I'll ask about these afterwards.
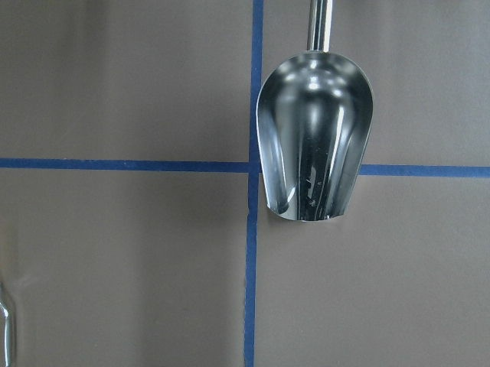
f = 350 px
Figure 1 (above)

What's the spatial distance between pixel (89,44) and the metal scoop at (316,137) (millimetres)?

around 245 mm

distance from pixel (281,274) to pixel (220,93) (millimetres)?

around 187 mm

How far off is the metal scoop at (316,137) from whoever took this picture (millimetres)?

around 310 mm

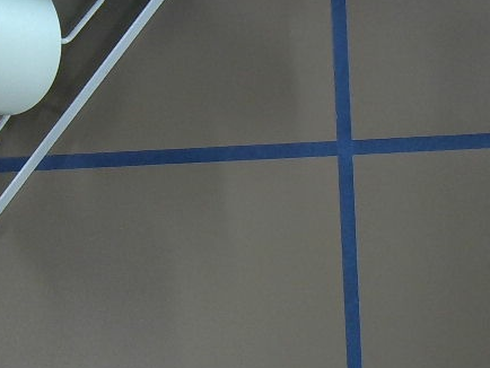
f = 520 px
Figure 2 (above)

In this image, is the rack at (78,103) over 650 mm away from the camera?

no

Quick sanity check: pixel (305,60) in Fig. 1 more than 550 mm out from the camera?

no

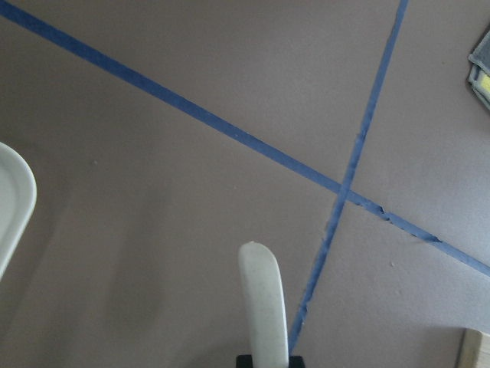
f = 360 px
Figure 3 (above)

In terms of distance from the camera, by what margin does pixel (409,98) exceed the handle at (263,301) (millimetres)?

around 219 mm

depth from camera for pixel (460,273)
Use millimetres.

around 380 mm

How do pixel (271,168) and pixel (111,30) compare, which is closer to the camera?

pixel (111,30)

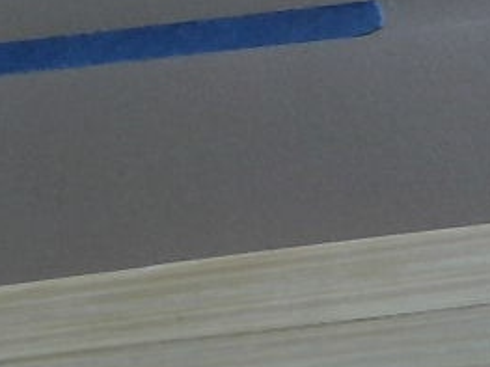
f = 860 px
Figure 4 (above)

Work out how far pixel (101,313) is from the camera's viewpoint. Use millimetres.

around 225 mm

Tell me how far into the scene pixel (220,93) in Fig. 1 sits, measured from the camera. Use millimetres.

around 347 mm

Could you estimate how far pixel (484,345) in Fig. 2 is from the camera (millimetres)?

around 345 mm

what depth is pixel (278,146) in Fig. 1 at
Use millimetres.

around 321 mm

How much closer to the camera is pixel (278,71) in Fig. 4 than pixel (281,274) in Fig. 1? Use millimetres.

100 mm

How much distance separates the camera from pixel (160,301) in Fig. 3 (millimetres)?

around 253 mm

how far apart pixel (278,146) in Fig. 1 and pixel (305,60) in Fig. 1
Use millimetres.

around 77 mm

